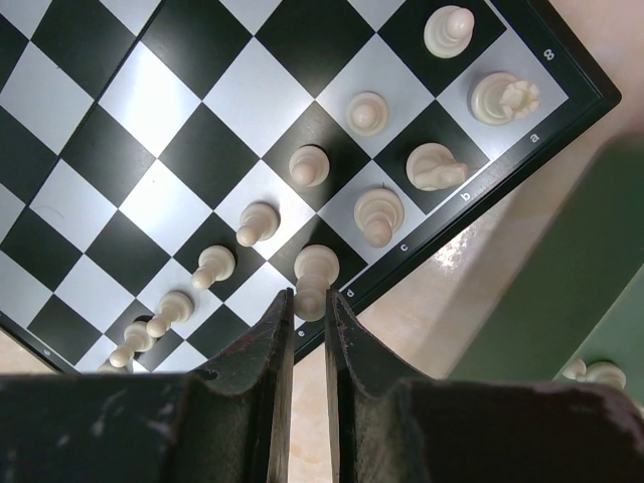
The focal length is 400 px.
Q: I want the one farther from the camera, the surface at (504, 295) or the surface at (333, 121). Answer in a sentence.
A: Between the surface at (504, 295) and the surface at (333, 121), the more distant from the lens is the surface at (504, 295).
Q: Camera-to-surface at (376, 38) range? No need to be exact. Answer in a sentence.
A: From the viewpoint of this photo, the surface at (376, 38) is 139mm away.
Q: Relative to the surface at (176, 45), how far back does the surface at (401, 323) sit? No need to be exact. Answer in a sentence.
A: The surface at (401, 323) is more remote from the camera than the surface at (176, 45) by 48mm.
